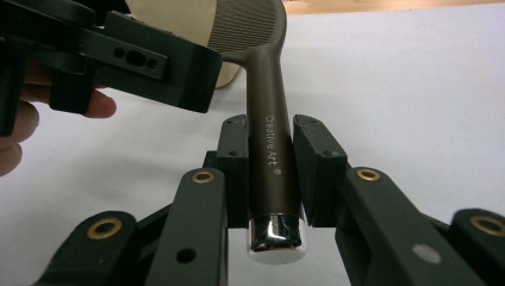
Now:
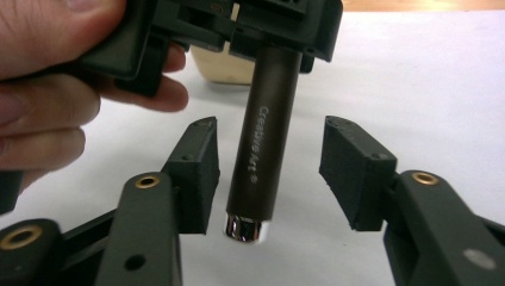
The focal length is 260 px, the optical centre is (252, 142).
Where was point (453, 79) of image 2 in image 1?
[395, 72]
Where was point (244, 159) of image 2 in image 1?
moved
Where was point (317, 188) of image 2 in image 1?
hidden
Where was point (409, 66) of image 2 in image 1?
[358, 62]
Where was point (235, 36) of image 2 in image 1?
moved
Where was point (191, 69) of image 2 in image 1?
hidden
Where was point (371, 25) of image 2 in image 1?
[327, 25]
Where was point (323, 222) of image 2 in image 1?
hidden
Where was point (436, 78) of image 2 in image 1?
[381, 72]
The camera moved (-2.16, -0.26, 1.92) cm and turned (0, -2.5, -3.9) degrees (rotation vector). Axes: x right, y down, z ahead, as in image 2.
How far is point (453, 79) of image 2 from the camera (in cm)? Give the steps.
In image 1: (395, 72)
Lens distortion: small
Without the rotation = (395, 72) rotated by (0, 2.5, 3.9) degrees = (415, 81)
Parallax in x = 415 − 453 = -38 px
Pixels from centre = 415 − 252 = 163 px
Depth = (focal length × move right − pixels from centre × move ahead) ÷ parallax = (260 × (-2.16) − 163 × 1.92) ÷ (-38) = (-561.6 − 312.96) ÷ (-38) = -874.56 ÷ (-38) = 23.0 cm
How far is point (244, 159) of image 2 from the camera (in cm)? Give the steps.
In image 1: it moved, so can't triangulate
Depth by eye ≈ 9.6 cm
